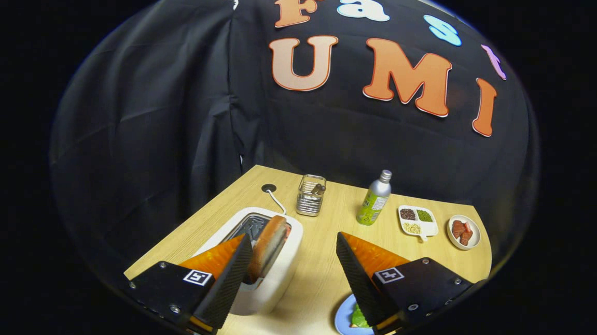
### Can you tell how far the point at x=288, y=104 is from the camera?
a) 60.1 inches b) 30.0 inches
b

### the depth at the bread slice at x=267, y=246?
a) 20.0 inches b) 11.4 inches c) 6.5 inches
c

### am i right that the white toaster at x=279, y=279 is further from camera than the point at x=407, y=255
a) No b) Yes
a

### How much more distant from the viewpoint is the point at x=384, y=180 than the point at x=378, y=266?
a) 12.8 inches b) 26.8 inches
a

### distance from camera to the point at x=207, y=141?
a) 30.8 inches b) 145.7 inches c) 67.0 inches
a

